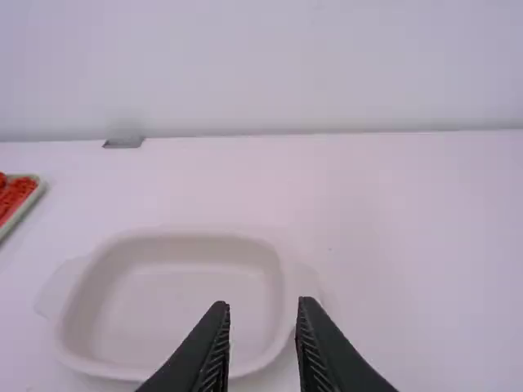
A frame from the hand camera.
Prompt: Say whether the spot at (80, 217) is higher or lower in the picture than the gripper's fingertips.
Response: Higher

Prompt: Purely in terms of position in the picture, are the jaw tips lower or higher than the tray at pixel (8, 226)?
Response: Lower

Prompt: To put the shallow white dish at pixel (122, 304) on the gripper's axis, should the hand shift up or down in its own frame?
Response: Down

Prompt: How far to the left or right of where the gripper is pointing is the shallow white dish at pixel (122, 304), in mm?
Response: Left 135 millimetres

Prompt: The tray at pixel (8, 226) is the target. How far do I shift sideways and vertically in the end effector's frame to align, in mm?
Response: Left 307 millimetres; down 123 millimetres

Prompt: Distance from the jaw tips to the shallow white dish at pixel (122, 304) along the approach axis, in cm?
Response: 16 centimetres

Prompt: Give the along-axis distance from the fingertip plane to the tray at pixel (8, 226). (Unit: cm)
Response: 26 centimetres

